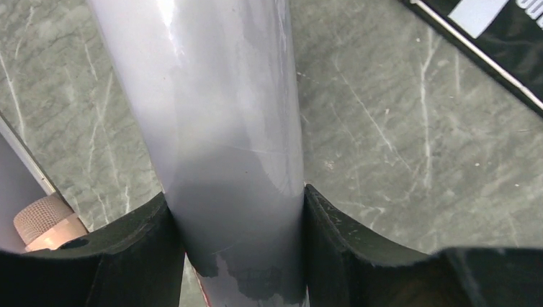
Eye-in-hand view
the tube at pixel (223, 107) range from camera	0.085 m
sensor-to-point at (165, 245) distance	0.099 m
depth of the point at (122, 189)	0.287 m
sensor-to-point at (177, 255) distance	0.116 m
